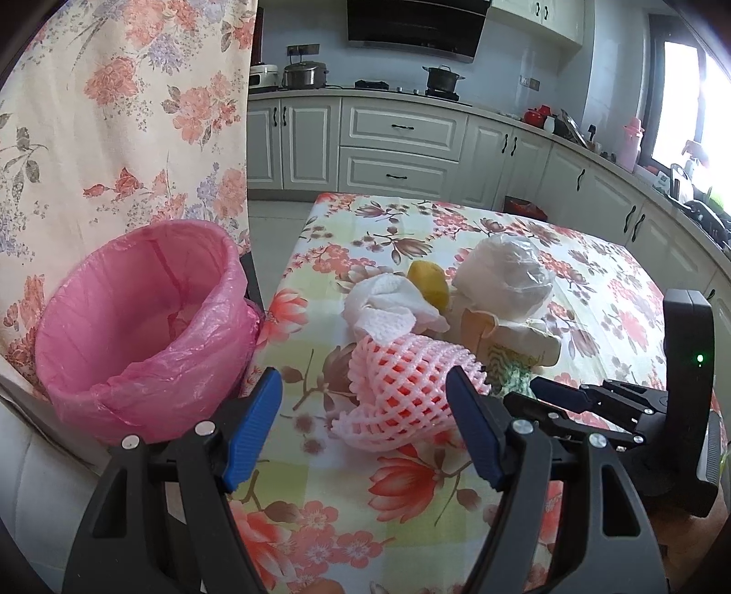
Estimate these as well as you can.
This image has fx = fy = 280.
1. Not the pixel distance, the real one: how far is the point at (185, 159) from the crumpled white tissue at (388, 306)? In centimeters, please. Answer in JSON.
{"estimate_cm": 46}
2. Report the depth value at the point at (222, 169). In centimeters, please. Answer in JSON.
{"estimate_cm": 50}
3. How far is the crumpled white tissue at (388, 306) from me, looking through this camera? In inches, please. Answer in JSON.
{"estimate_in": 7}
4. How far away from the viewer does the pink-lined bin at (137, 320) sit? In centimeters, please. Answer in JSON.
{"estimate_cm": 30}
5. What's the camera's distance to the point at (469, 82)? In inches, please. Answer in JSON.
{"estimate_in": 59}
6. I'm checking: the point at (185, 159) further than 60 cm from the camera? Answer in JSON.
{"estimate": false}
